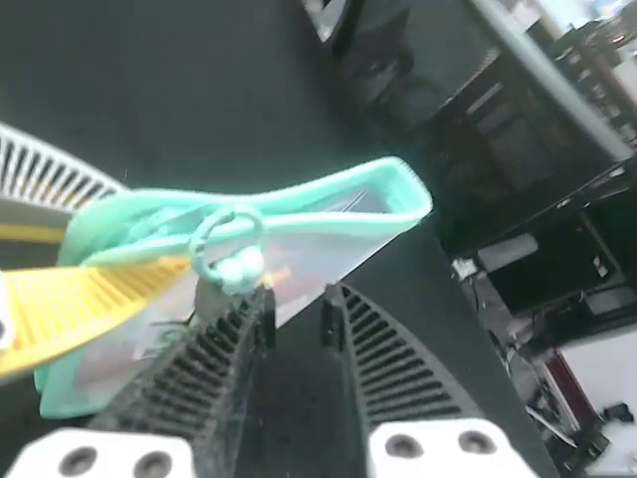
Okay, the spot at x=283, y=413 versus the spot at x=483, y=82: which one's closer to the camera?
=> spot at x=283, y=413
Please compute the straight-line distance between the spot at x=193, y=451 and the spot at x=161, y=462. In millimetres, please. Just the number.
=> 5
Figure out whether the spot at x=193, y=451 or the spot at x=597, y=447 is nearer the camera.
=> spot at x=193, y=451
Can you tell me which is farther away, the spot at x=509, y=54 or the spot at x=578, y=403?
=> spot at x=578, y=403
